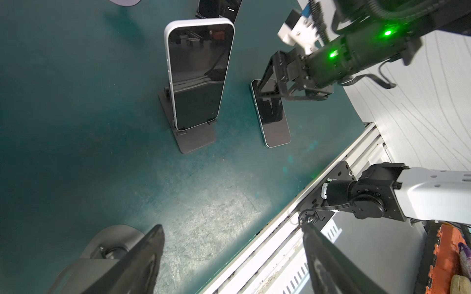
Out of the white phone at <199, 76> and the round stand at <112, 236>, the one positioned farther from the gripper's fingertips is the round stand.
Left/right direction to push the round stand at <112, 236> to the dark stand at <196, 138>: right.
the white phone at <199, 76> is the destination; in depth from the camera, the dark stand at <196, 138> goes closer
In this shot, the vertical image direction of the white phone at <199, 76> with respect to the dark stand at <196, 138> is up.
